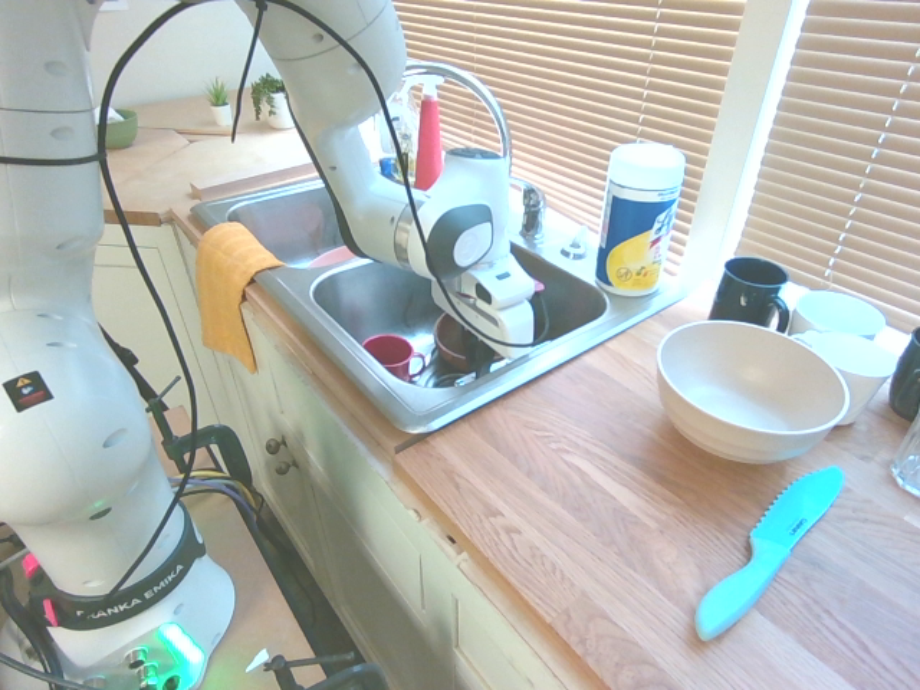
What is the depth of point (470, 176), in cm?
64.3
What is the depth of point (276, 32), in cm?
41.8
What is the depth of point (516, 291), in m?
0.708
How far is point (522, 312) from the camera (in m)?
0.721
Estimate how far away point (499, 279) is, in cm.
71.5
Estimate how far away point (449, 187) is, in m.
0.634
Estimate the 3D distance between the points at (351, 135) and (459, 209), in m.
0.136
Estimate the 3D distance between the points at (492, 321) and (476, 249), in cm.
13.1
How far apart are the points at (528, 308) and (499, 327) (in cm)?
4.4
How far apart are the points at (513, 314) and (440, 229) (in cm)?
16.3
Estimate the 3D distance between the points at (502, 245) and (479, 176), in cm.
10.2
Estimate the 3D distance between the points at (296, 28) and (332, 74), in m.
0.040
